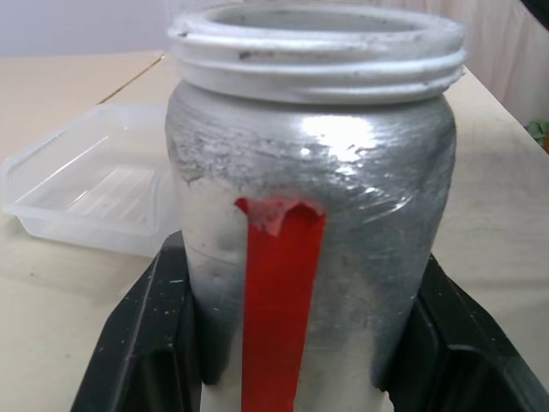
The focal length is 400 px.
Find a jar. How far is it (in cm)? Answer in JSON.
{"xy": [311, 104], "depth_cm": 5.4}
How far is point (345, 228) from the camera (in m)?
0.06
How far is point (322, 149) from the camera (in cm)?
5.3
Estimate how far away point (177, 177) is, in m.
0.06
